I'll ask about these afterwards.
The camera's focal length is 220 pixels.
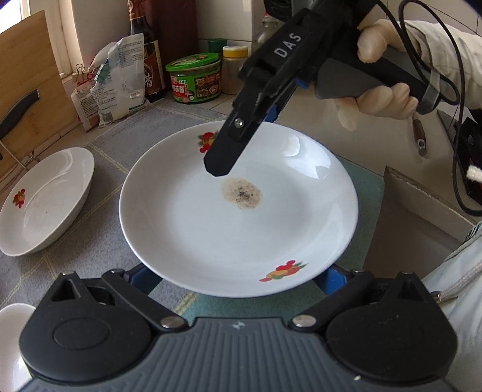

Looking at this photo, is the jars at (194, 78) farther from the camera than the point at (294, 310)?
Yep.
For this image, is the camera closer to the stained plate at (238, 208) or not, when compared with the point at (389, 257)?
Yep.
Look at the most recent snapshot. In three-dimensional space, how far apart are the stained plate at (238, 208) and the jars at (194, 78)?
About 11.3 in.
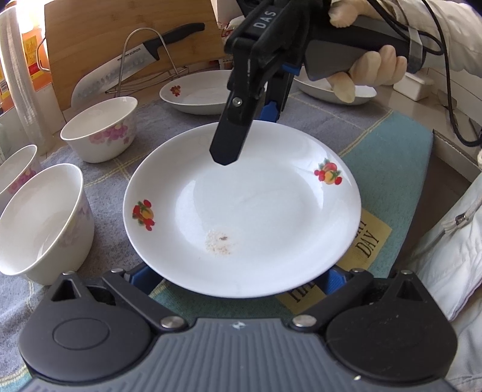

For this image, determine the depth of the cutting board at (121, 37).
About 11.1 in.
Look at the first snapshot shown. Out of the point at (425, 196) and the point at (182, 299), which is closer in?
The point at (182, 299).
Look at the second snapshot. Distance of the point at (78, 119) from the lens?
About 9.3 in.
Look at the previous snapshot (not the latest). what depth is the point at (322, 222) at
About 6.1 in.
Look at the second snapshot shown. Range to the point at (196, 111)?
About 11.2 in.
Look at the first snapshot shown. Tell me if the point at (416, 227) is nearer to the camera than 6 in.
Nope.
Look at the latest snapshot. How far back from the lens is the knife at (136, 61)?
About 12.3 in.
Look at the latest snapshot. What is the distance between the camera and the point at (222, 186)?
About 7.4 in.
